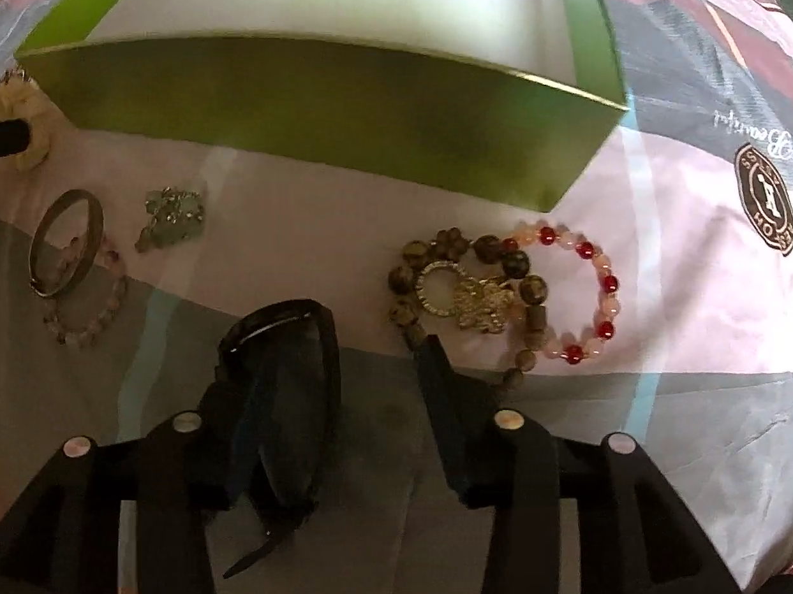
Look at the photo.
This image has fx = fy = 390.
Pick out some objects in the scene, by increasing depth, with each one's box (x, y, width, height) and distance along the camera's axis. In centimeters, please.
red and pink bead bracelet: [502, 224, 119, 141], 13.4 cm
brown bead bracelet: [388, 228, 161, 162], 14.3 cm
black sunglasses: [216, 300, 125, 279], 14.4 cm
silver bangle: [28, 189, 76, 110], 16.1 cm
pink bead bracelet: [43, 235, 84, 114], 16.6 cm

